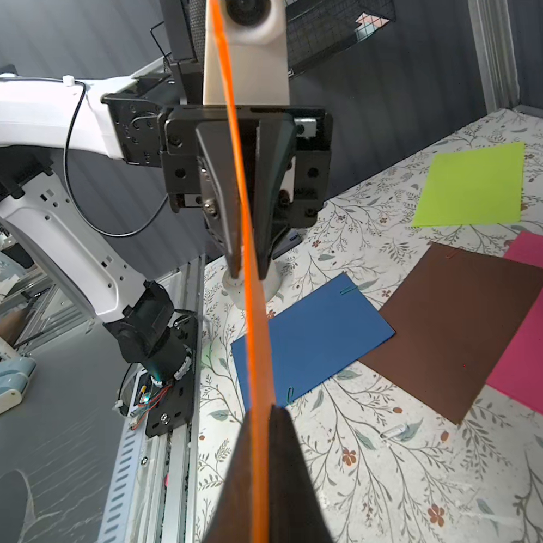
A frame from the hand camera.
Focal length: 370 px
**What's the minimum gripper opening that fits around the brown sheet located at x=456, y=310?
a) 7.6 centimetres b) 14.3 centimetres**
b

**depth of the brown sheet located at x=456, y=310
a) 72.3 centimetres b) 43.9 centimetres**
b

